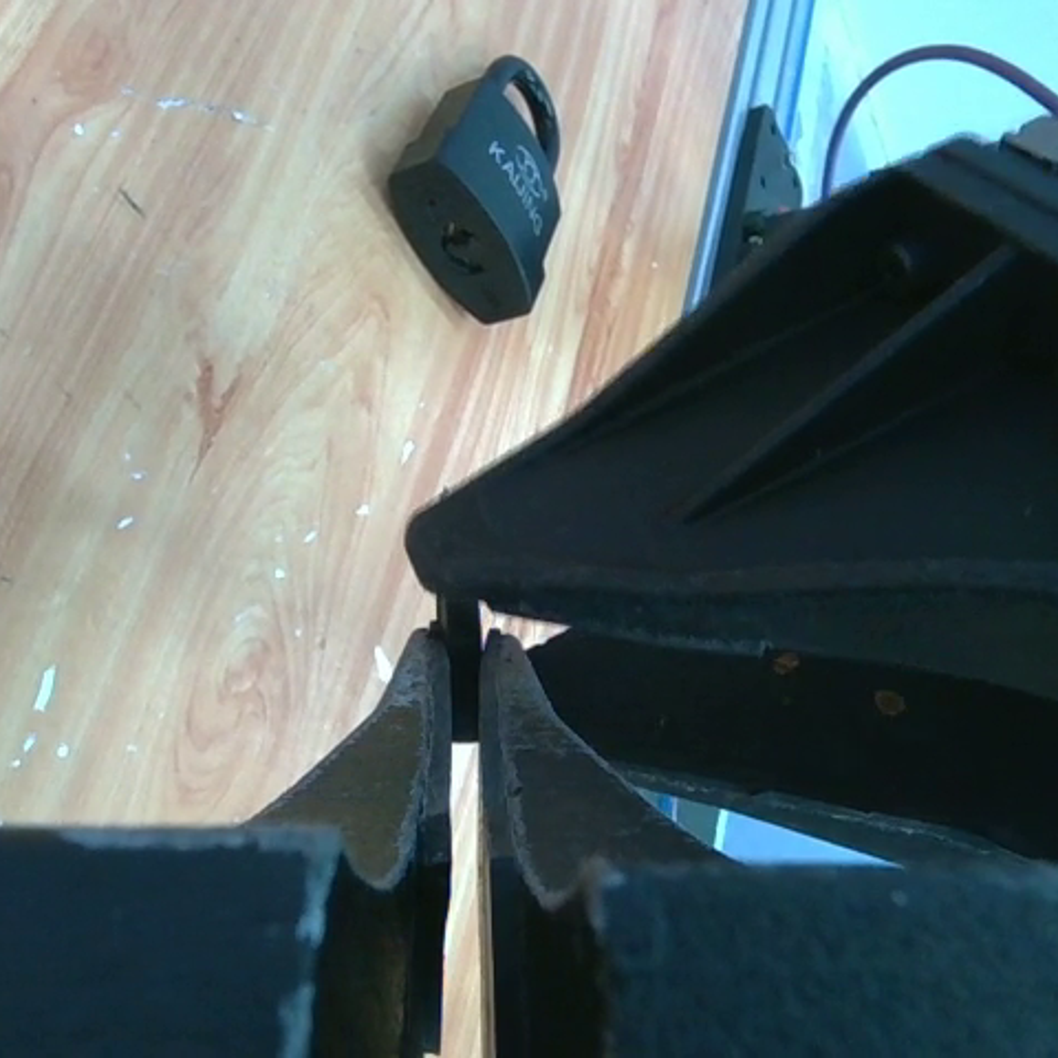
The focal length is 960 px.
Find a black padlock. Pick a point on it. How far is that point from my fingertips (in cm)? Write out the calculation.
Where the fingertips would meet: pixel (468, 650), depth ≈ 14.9 cm
Black padlock: pixel (477, 170), depth ≈ 26.7 cm
Forward = object depth − fingertip depth = 26.7 − 14.9 = 11.8 cm
Right of the fingertips ≈ 0.1 cm
Down from the fingertips ≈ -12.0 cm
Total distance = √(forward² + right² + down²) = √(11.8² + 0.1² + (-12.0)²) = 16.8 cm
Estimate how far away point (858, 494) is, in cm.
10.9
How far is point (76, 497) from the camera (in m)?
0.196
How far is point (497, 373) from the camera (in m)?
0.319
